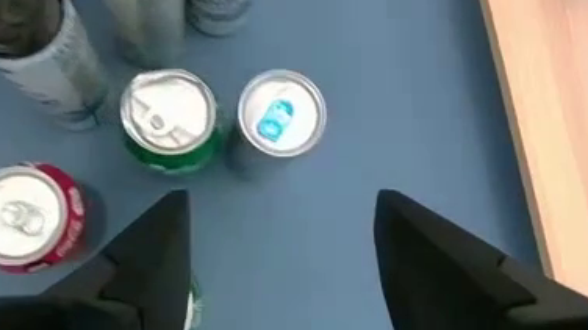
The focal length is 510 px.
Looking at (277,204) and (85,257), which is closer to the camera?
(85,257)

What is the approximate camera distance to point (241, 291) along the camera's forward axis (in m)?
0.400

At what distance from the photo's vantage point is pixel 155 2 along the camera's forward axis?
0.968 ft

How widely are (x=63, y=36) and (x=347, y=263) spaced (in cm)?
27.4

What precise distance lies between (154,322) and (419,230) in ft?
0.149

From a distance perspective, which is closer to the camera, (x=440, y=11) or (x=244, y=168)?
(x=244, y=168)

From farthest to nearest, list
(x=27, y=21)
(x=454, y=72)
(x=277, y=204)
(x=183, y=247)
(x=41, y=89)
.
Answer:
(x=454, y=72) → (x=277, y=204) → (x=41, y=89) → (x=27, y=21) → (x=183, y=247)

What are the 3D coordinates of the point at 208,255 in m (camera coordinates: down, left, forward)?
(0.070, 0.067, 0.400)

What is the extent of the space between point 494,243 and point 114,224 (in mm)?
311

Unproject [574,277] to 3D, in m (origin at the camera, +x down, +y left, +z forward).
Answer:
(0.085, -0.212, 0.415)

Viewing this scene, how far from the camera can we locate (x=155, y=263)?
7.1cm

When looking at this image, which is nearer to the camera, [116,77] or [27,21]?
[27,21]

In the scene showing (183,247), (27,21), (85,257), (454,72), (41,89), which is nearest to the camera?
(183,247)

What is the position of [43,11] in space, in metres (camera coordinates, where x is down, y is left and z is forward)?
(-0.082, 0.135, 0.256)

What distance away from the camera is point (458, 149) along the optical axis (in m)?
0.456

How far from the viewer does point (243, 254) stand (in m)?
0.405

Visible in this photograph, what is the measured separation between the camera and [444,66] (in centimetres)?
46.7

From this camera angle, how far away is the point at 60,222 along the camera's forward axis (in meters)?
0.269

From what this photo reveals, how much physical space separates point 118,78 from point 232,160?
4.61 inches

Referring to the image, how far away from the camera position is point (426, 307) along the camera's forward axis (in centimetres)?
8.7

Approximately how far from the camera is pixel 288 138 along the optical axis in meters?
0.291

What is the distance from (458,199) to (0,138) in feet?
1.242

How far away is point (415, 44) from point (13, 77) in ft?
1.105
